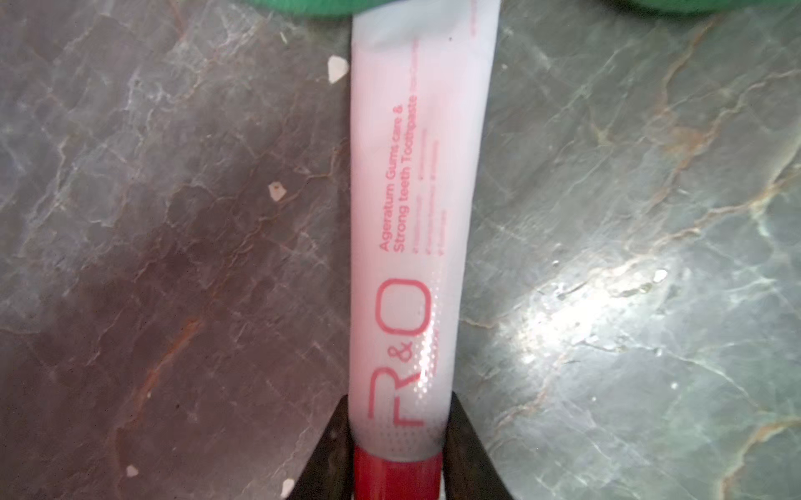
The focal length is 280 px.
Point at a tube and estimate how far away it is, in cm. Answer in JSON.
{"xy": [424, 44], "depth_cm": 8.7}
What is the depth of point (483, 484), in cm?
6.1
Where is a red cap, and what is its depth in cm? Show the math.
Pixel: (388, 480)
Edge pixels: (354, 472), (441, 472)
Size in the image = 441 - 354 = 87 px
Actual size: about 2.4 cm
Distance = focal length * actual size / size in the image = 280 * 2.4 / 87 = 7.7 cm
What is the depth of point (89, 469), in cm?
13.6
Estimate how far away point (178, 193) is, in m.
0.118
